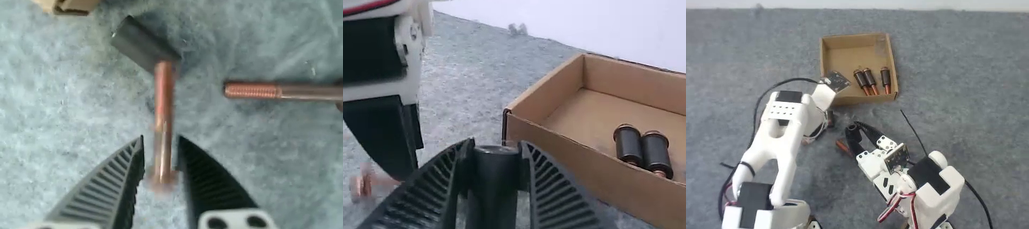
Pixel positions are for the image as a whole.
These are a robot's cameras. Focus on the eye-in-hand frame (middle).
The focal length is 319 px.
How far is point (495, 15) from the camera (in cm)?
58.4
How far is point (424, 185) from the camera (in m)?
0.099
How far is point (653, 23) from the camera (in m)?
0.427
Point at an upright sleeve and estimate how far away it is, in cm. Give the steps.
Position in the image: (491, 197)
Edge pixels: (467, 197), (517, 202)
Size in the image = √((517 − 467)² + (202 − 197)²) = 50 px
Actual size ≈ 2.0 cm
Depth = focal length × actual size ÷ size in the image = 319 × 2.0 ÷ 50 = 12.8 cm
